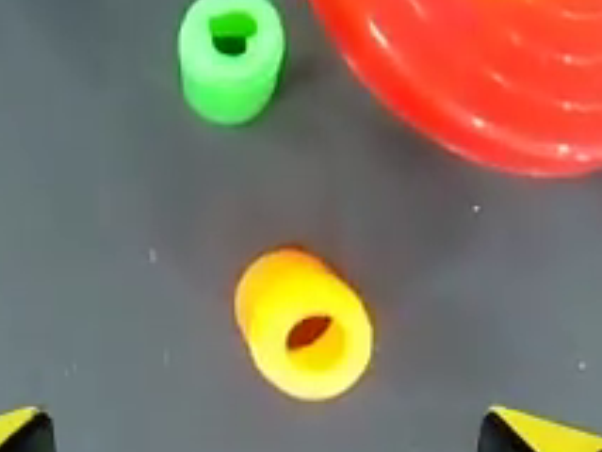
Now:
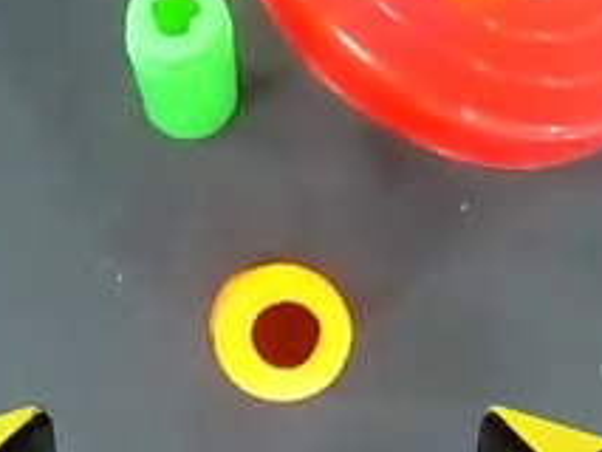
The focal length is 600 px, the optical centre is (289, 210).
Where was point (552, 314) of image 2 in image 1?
[546, 315]
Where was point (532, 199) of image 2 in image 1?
[541, 206]
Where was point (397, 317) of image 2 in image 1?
[409, 312]
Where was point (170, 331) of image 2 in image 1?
[195, 315]
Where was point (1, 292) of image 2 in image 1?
[30, 264]
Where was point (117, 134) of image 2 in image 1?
[150, 116]
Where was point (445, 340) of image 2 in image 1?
[445, 332]
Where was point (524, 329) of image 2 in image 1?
[518, 326]
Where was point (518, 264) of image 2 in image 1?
[521, 266]
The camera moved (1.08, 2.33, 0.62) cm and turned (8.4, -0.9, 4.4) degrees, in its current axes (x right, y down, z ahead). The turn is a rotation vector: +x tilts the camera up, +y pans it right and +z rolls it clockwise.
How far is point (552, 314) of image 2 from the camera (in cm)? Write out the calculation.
Match in image 1: (546, 315)
Lens distortion: too large to triangulate
Estimated depth ≈ 17.7 cm
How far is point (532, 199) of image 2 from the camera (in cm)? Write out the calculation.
Match in image 1: (541, 206)
Lens distortion: too large to triangulate
Estimated depth ≈ 18.1 cm
